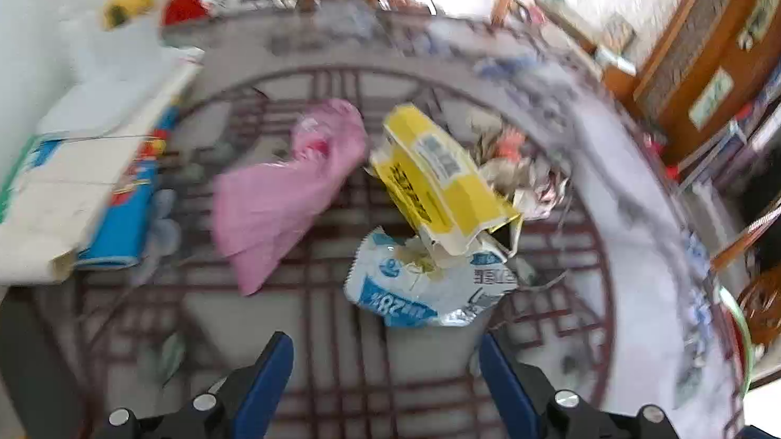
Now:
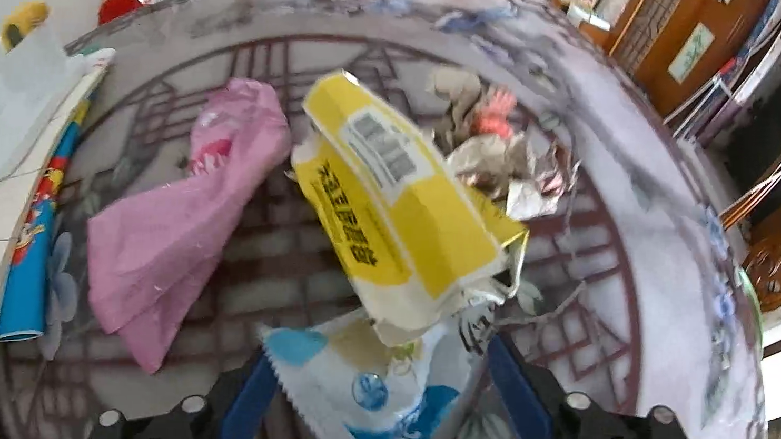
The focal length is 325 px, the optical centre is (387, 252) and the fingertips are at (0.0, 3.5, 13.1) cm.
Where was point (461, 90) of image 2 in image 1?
[488, 129]
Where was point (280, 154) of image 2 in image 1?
[364, 157]
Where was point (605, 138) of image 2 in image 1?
[601, 170]
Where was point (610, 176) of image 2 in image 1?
[599, 199]
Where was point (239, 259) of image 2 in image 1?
[323, 224]
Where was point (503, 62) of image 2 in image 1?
[524, 106]
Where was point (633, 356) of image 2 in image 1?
[607, 331]
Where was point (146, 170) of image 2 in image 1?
[246, 153]
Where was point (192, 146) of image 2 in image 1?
[293, 141]
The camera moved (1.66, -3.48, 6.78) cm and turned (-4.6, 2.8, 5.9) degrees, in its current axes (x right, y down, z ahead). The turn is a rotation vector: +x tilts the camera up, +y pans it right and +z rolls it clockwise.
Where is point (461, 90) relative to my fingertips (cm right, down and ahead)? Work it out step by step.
In image 1: (488, 129)
Lens distortion: too large to triangulate
Depth by eye ~ 13.8 cm
Right of the camera ~ 3.5 cm
Down from the camera ~ -7.7 cm
From the fingertips = (right, down, depth) - fingertips = (3.5, -7.7, 13.8) - (0.0, 3.5, 13.1) = (3.5, -11.2, 0.7) cm
Is that point where the fingertips would close? no
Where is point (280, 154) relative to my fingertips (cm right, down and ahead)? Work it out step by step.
In image 1: (364, 157)
Lens distortion: too large to triangulate
Depth by eye ~ 15.2 cm
Right of the camera ~ -5.4 cm
Down from the camera ~ -4.9 cm
From the fingertips = (right, down, depth) - fingertips = (-5.4, -4.9, 15.2) - (0.0, 3.5, 13.1) = (-5.4, -8.4, 2.1) cm
Is that point where the fingertips would close? no
